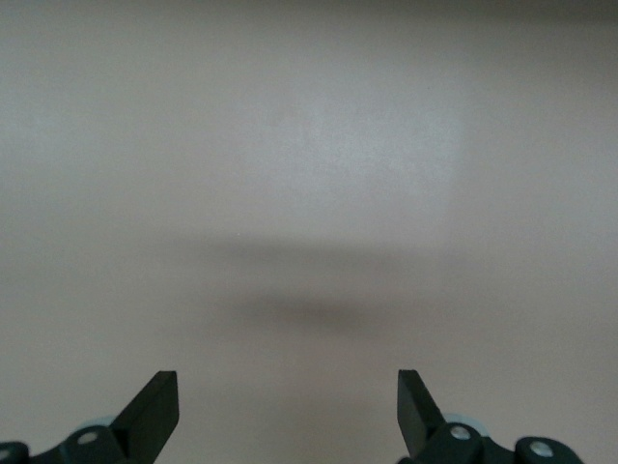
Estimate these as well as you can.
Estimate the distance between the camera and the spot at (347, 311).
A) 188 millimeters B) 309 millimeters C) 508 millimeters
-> C
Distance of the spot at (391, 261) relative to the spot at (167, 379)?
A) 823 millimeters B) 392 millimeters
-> B
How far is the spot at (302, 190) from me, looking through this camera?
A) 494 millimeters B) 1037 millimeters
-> A
